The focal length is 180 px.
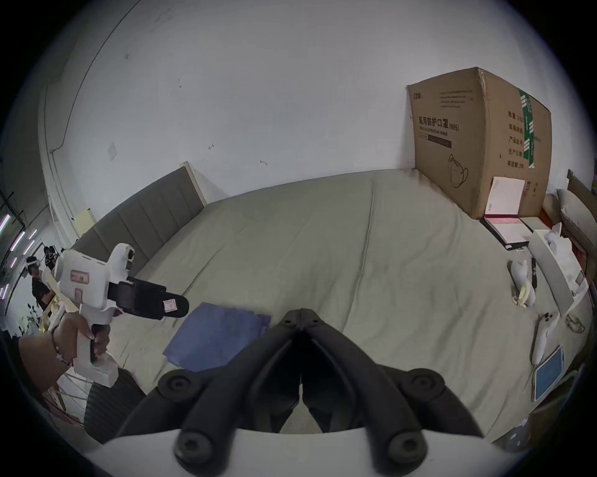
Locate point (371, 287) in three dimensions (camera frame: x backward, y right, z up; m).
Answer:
(-0.338, 0.152, -0.100)

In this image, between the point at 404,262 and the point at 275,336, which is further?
the point at 404,262

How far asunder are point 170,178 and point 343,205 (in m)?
1.10

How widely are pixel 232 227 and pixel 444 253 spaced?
0.78 meters

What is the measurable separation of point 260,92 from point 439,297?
1.18 m

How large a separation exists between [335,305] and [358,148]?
35.24 inches

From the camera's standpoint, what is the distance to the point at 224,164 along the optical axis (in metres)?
1.07

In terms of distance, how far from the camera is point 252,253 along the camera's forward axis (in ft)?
1.79

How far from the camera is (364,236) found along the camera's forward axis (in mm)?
474

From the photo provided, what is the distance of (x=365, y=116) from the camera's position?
0.77 meters

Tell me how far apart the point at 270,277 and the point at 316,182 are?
2.200ft

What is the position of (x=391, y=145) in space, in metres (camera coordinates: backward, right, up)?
(-0.830, 0.533, 0.535)

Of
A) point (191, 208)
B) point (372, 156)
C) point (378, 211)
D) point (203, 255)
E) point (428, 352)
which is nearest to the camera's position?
point (428, 352)

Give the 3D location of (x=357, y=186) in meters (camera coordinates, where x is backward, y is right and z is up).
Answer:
(-0.768, 0.275, 0.243)

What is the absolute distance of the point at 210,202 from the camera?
1282 mm

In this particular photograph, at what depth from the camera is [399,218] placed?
49.8cm

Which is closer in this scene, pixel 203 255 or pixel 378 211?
pixel 378 211

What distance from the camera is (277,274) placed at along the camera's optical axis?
439 millimetres

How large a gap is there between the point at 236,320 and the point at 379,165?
3.409ft

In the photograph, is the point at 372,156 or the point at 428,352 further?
the point at 372,156

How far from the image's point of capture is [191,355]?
27.4 centimetres

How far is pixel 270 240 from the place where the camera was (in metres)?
0.58

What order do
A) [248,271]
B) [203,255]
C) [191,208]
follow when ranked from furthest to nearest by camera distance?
1. [191,208]
2. [203,255]
3. [248,271]
